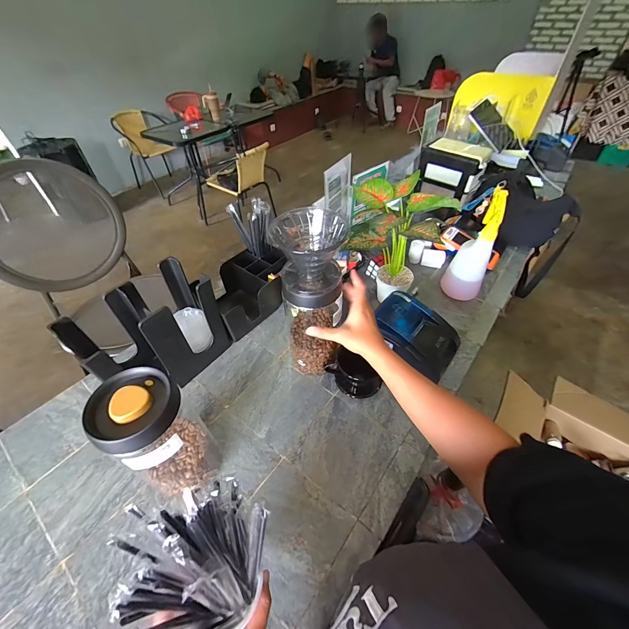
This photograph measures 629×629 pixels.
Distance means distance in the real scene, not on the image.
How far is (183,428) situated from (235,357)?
0.687 feet

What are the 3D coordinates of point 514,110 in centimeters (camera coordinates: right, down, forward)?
(87.6, -89.3, 131.9)

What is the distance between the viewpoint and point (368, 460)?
1.681 ft

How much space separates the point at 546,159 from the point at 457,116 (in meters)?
0.43

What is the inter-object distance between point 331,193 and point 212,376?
2.001 feet

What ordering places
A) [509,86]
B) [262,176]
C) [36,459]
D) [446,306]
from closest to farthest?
[36,459] → [446,306] → [509,86] → [262,176]

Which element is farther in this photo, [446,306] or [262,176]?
[262,176]

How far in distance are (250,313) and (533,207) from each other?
88.7cm

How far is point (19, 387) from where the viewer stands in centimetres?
166.1

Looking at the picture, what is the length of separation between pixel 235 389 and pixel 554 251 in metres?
1.04

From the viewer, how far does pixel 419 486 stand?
32.22 inches

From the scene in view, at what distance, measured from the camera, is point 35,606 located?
39.7cm

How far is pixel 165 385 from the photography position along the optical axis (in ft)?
1.21

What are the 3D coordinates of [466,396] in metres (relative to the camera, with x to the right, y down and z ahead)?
(0.798, 0.428, 1.574)

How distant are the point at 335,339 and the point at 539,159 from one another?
1.40 meters

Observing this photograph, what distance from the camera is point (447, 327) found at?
61.2cm

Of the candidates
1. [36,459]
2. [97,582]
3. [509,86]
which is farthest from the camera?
[509,86]

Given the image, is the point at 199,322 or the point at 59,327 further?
the point at 199,322

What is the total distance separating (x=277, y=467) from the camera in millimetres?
506

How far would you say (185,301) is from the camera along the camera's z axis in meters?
0.66

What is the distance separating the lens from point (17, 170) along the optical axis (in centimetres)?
87.4

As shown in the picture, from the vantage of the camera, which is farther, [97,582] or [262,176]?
[262,176]

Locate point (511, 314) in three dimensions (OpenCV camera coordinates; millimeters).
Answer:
(1145, -1, 1744)
